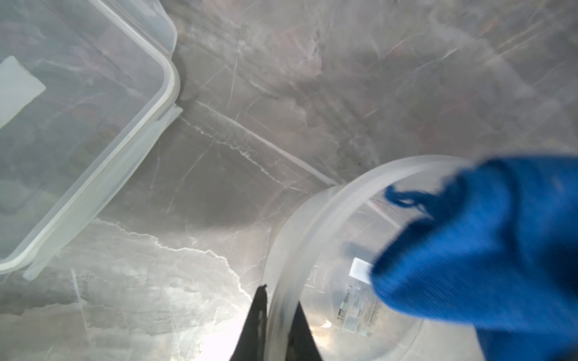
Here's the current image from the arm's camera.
The surface at <149, 320> closer than 70 millimetres to the lens? Return a boolean.
Answer: False
In three-dimensional space, how far apart are the surface at <380, 72> and the surface at <325, 286>? Measure in millimetres. Leave out the unit.
Answer: 178
In three-dimensional space, how far apart are the surface at <193, 136> and the surface at <111, 134>? Measure in millimetres. Leave out the unit.
Answer: 55
Between the surface at <422, 63> and the surface at <111, 134>, which is nearer the lens?
Answer: surface at <111, 134>
From the camera's point of view, is the surface at <193, 136> more than 240 millimetres away? Return a boolean.
Answer: False
